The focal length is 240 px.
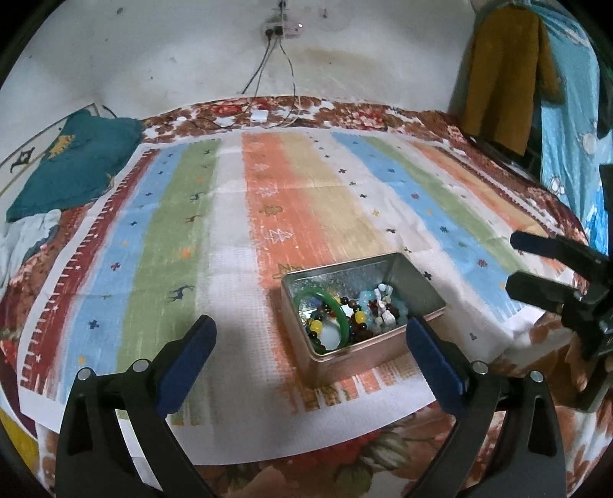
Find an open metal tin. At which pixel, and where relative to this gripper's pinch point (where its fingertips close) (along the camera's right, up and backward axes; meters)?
[345, 363], offset (0.028, -0.054, -0.043)

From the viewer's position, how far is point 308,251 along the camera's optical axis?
341 millimetres

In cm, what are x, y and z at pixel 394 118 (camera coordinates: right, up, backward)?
(42.2, 67.2, -98.9)

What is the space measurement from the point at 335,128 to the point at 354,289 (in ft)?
2.600

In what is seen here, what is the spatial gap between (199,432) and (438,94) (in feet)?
5.573

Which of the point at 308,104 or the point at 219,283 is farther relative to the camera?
the point at 308,104

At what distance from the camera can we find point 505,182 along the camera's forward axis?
28.91 inches

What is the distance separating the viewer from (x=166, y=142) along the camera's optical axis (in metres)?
0.673

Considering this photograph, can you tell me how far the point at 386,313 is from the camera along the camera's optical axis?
0.827 ft

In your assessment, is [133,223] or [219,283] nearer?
[219,283]

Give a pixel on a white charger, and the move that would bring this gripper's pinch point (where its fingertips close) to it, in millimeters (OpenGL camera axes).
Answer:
[259,115], offset (-214, 619, -732)

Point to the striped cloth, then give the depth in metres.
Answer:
(267,214), 0.399 metres

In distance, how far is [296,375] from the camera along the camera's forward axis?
0.674ft

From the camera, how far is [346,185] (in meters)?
0.498

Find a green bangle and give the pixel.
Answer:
[306, 297]

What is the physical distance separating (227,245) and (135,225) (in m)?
0.209

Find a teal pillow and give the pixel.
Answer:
(72, 161)

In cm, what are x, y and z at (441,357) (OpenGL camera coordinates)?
(4.9, -3.9, -7.3)

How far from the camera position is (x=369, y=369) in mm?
212

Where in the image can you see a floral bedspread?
(345,471)

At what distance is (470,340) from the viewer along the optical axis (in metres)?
0.227

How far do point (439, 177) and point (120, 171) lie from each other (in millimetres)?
983

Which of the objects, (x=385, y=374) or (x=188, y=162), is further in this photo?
(x=188, y=162)
